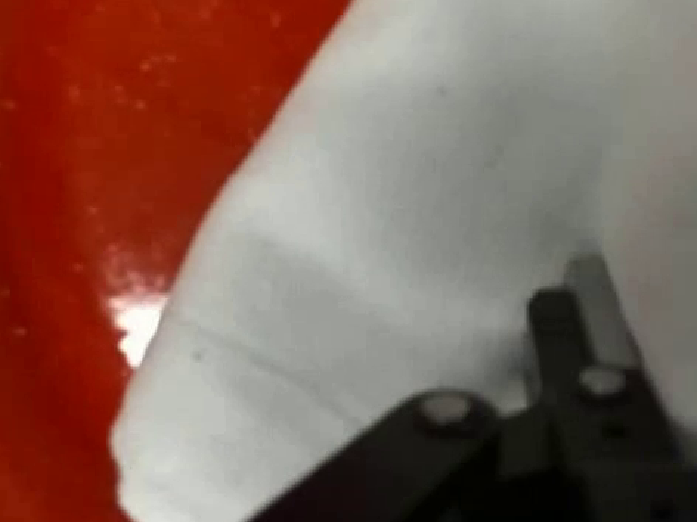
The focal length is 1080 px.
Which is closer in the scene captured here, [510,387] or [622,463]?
[622,463]

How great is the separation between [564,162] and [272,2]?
50 mm

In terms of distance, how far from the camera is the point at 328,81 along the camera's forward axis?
0.15m

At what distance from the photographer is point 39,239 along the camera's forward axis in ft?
0.56

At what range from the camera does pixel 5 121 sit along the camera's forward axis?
0.16 meters

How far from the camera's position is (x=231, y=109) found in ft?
0.55

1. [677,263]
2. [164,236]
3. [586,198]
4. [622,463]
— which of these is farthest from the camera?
[164,236]

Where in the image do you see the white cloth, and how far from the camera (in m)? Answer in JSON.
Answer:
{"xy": [535, 84], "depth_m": 0.149}

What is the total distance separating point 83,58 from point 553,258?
0.246ft

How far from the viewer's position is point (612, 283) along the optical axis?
144 millimetres

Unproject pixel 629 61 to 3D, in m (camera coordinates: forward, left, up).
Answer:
(0.141, -0.038, 0.027)

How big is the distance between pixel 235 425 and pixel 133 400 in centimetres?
1.6

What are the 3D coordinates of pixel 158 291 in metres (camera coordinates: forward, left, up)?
(0.174, 0.029, -0.005)

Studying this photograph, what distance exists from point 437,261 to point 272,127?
1.22 inches

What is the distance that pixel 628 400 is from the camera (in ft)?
0.40

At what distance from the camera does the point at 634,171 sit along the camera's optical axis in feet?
0.46

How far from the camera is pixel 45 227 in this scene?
0.17m

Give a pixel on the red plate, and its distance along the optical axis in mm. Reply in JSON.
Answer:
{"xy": [31, 67], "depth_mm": 162}

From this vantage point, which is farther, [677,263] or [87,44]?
[87,44]
